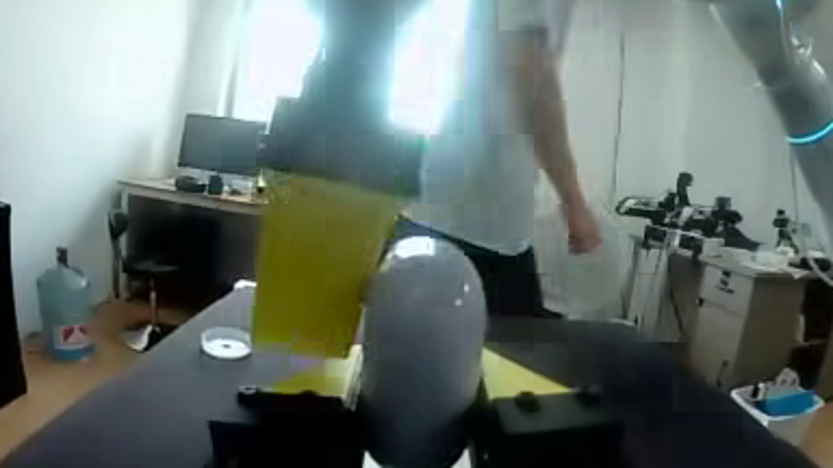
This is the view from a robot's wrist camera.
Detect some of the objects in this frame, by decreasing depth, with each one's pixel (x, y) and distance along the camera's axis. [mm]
1. black computer monitor: [224, 146]; 2520 mm
2. black stool: [146, 336]; 1867 mm
3. blue water jug: [63, 289]; 1390 mm

